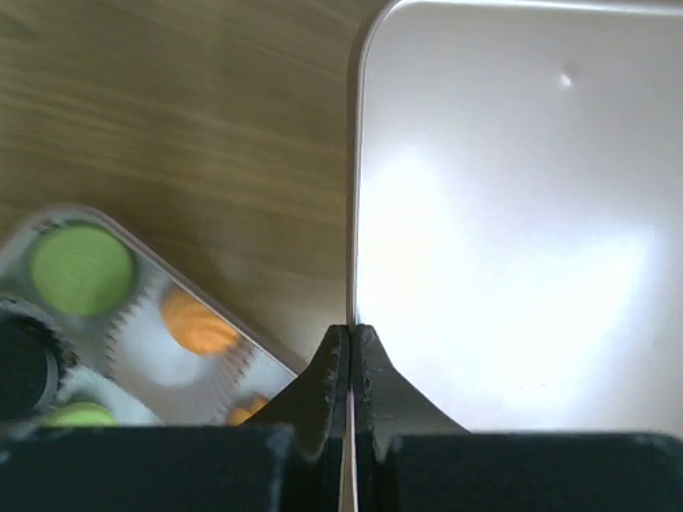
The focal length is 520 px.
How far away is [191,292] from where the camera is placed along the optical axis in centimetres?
25.3

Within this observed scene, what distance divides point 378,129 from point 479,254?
54mm

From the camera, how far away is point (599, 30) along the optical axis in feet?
0.54

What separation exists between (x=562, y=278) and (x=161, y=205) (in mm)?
195

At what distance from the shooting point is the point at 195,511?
31 mm

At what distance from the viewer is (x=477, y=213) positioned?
6.79 inches

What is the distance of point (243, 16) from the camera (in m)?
0.27

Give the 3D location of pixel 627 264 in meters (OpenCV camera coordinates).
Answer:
(0.105, 0.003, 0.188)

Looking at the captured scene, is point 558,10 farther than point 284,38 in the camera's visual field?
No

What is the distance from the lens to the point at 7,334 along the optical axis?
232 mm

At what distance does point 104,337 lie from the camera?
0.800ft

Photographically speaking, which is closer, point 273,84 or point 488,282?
point 488,282

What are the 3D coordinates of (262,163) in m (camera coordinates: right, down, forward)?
(-0.043, -0.050, 0.287)

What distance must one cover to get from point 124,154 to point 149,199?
0.02 metres

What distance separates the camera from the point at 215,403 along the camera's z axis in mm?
270

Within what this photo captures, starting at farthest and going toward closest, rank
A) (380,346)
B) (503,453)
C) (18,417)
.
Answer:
(18,417)
(380,346)
(503,453)

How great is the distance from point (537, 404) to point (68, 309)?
209mm

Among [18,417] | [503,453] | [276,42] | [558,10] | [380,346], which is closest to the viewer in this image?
[503,453]

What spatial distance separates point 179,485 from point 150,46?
0.883 feet

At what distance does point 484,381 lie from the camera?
18.9 cm

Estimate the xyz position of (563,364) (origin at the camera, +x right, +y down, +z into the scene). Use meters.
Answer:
(0.085, 0.041, 0.194)

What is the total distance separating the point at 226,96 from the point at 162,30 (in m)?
0.04

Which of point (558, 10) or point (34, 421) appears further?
point (34, 421)
